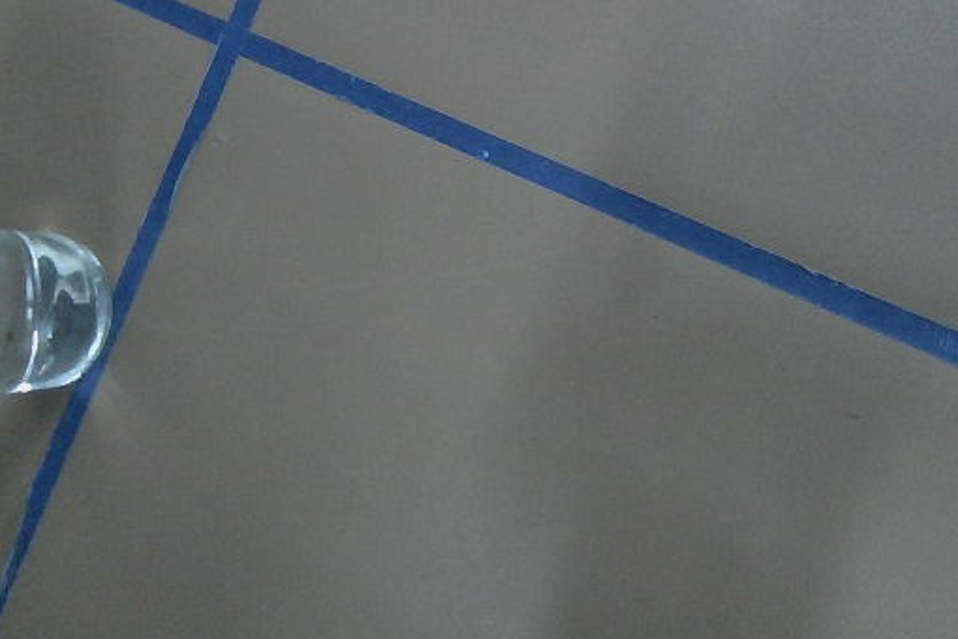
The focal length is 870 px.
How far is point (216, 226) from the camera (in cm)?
33.0
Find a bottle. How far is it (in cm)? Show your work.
Location: (46, 280)
Edges: (47, 233), (47, 388)
Apparent size = 388 - 233 = 155 px
Physical size: about 5.7 cm
Depth = focal length * physical size / apparent size = 870 * 5.7 / 155 = 32.0 cm
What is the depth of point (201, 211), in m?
0.331
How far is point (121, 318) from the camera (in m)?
0.336
